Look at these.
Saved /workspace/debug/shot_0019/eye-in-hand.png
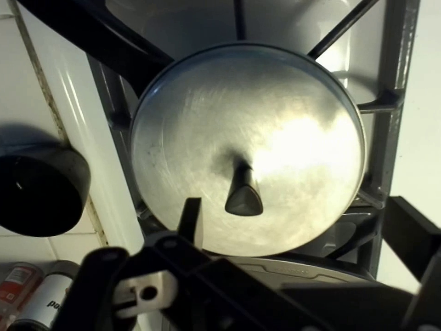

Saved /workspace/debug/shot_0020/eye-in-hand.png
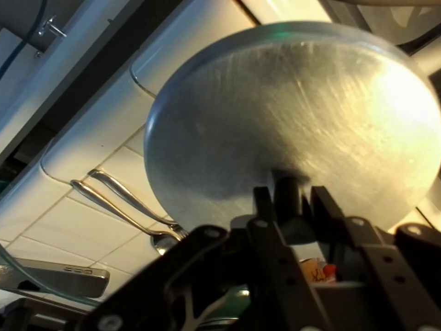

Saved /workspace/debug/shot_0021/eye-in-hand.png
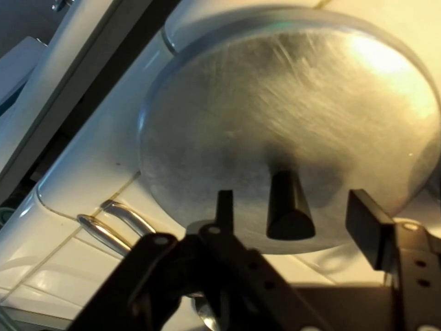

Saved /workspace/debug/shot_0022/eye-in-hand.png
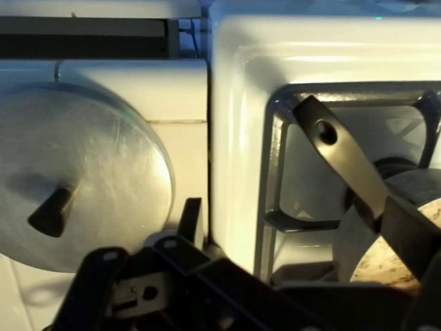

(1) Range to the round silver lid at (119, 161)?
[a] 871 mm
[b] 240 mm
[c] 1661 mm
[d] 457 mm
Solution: b
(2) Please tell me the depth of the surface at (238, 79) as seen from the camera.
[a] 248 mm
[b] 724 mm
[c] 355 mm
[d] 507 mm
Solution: a
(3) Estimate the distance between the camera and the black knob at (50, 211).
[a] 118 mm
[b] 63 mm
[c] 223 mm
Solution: c
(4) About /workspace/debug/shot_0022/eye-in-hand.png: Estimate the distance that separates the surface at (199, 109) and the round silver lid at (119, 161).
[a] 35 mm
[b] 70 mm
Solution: b
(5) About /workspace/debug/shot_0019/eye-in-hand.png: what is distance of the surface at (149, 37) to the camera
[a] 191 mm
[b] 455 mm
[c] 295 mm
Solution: c
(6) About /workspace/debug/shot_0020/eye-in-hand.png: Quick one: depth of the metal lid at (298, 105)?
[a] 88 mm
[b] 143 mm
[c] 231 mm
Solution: b
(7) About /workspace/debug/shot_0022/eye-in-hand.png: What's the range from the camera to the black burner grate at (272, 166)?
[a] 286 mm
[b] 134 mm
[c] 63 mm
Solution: a
